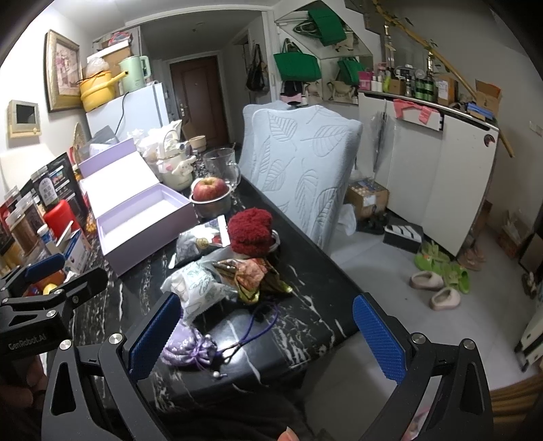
What's the camera depth reading for point (x=317, y=187) (metres)? -> 0.49 metres.
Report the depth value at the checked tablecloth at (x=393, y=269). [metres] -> I can't spot any checked tablecloth.
Are the camera and point (x=224, y=145) less than 6 metres apart? Yes or no? -> Yes.
